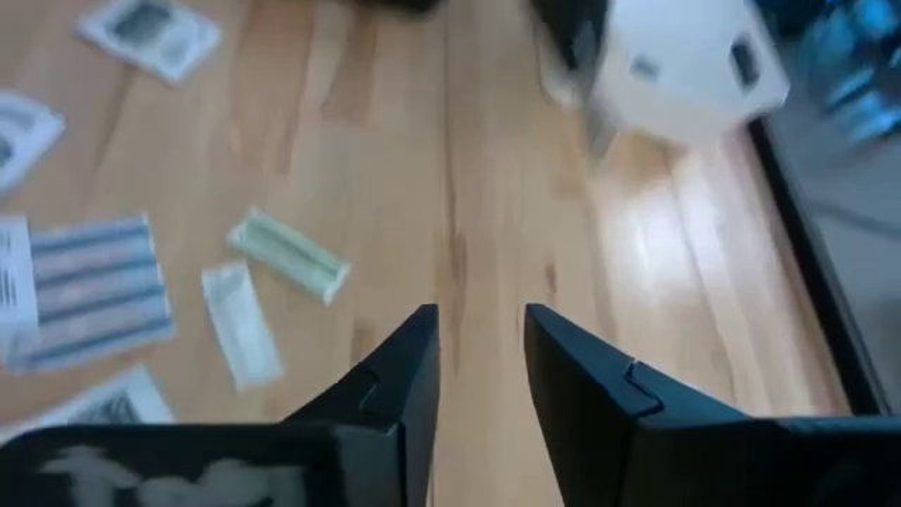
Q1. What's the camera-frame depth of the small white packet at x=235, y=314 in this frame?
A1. 0.219 m

